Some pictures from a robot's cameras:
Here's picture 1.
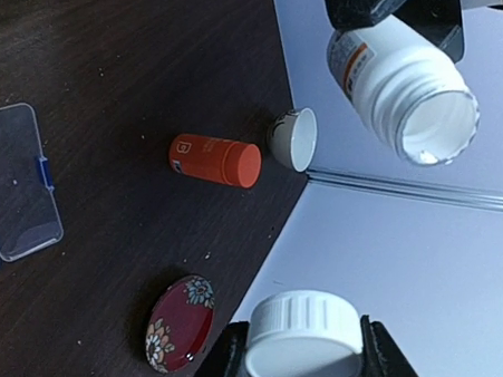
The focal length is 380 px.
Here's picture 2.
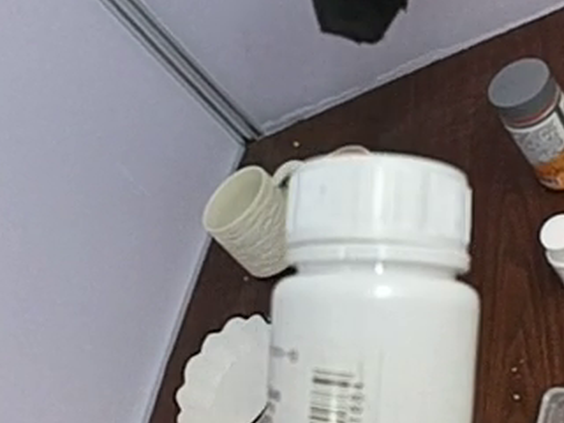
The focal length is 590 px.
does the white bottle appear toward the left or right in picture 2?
right
